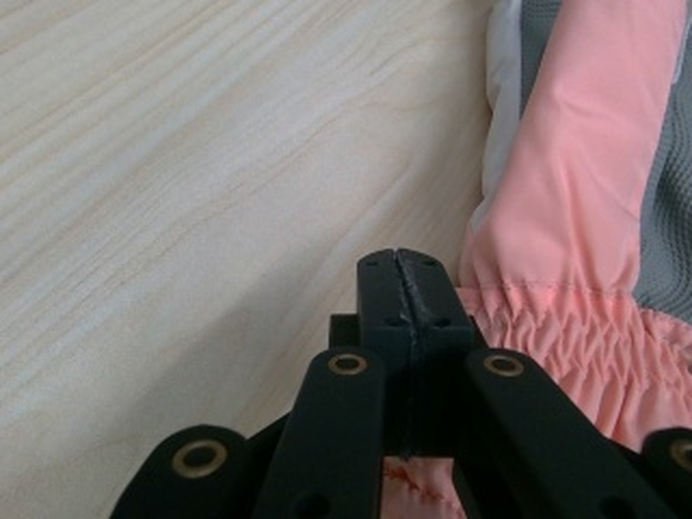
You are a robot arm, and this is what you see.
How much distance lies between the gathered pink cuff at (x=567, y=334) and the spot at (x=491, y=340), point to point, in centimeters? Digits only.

2.0

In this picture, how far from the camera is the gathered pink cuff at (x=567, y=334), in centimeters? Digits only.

11.6

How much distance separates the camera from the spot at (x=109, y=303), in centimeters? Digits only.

12.8

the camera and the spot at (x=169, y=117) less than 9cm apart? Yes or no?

No

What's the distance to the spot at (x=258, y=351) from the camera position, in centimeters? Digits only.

13.1

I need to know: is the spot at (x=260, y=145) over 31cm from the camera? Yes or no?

No

